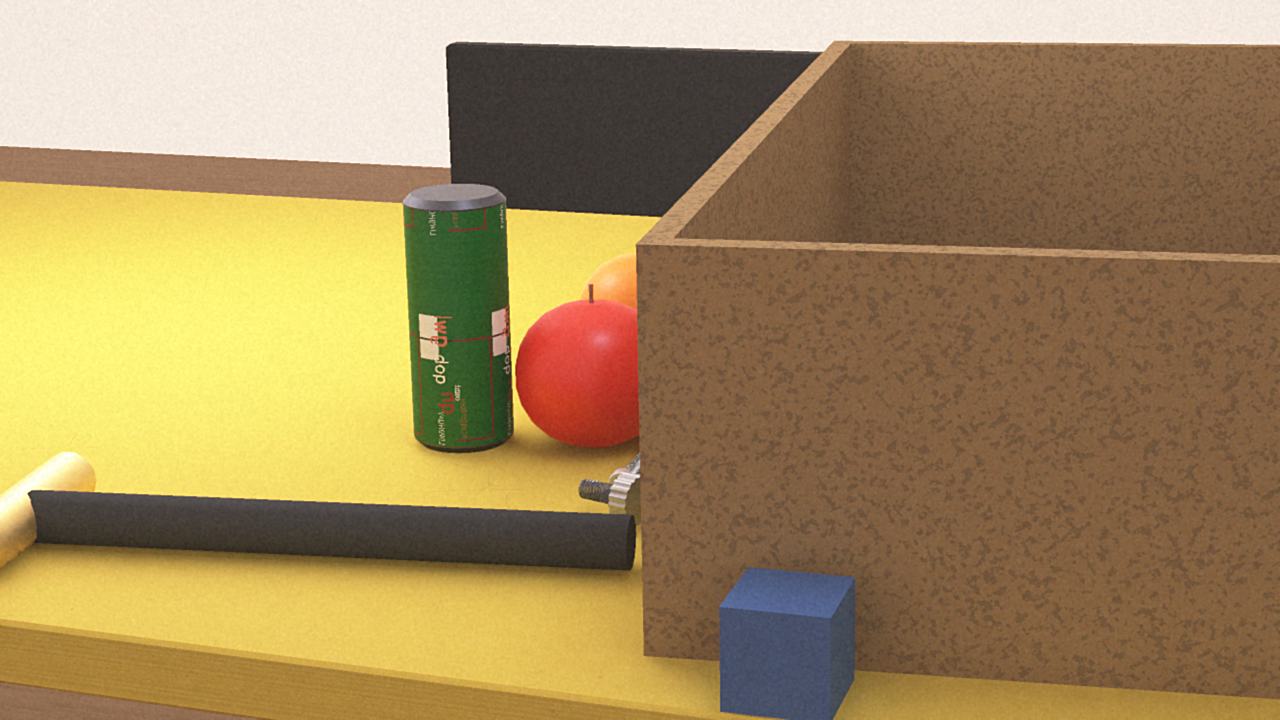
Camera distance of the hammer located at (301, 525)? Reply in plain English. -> I'd estimate 990 mm.
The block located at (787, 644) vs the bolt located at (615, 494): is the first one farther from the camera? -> nope
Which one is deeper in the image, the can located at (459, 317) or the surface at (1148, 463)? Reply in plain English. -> I think the can located at (459, 317).
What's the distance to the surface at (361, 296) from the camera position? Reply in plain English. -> I'd say 1482 mm.
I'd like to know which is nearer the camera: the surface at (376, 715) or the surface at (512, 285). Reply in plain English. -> The surface at (376, 715), I think.
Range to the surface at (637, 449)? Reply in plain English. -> Its depth is about 1149 mm.
